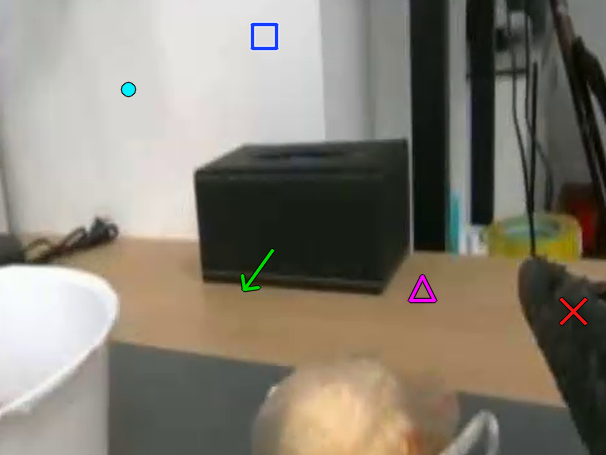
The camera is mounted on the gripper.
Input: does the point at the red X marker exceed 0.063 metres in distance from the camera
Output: yes
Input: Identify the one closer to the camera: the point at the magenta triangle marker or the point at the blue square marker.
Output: the point at the magenta triangle marker
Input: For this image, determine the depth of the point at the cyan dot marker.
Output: 0.830 metres
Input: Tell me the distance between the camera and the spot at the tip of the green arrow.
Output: 0.663 metres
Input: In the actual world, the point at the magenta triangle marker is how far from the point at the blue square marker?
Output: 0.294 metres
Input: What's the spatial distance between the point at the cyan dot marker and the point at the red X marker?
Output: 0.783 metres
